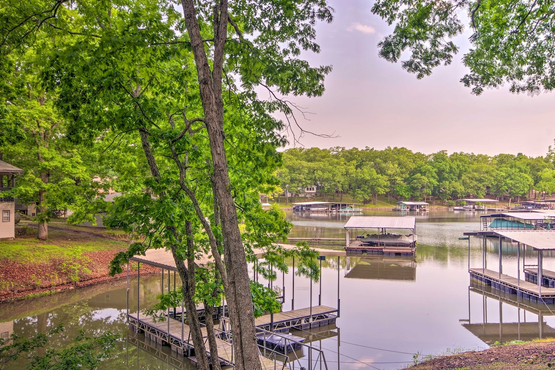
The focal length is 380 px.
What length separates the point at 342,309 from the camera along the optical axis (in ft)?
51.8

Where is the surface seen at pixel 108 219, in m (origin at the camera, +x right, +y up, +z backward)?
(-2.50, -0.51, -5.65)

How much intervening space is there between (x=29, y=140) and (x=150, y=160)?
1756cm

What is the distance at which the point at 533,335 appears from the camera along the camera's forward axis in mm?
13128

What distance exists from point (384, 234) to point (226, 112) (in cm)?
2820

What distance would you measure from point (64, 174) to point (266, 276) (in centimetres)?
1796

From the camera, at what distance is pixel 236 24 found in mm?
6354

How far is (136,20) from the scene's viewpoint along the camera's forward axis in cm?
514

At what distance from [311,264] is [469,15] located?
235 inches

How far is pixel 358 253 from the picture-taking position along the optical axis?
3022cm

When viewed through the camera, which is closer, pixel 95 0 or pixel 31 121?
pixel 95 0

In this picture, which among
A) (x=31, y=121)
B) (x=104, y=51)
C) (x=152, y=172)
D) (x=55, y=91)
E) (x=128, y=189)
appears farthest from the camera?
(x=31, y=121)

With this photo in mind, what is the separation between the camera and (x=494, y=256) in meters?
28.3

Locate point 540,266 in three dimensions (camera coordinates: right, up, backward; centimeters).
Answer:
(1191, -367, -1711)

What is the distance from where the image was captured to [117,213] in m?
5.71

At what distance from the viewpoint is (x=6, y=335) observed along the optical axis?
1282 centimetres

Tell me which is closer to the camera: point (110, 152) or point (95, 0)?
point (95, 0)

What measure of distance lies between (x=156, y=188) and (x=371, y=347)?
9.32 meters

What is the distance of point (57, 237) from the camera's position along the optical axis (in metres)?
22.9

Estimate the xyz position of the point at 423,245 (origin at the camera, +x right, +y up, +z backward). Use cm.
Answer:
(1246, -513, -3223)

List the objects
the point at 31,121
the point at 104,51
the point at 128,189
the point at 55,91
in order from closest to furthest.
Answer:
the point at 104,51
the point at 55,91
the point at 128,189
the point at 31,121

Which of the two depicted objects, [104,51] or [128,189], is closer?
[104,51]

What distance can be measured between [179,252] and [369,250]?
25959 mm
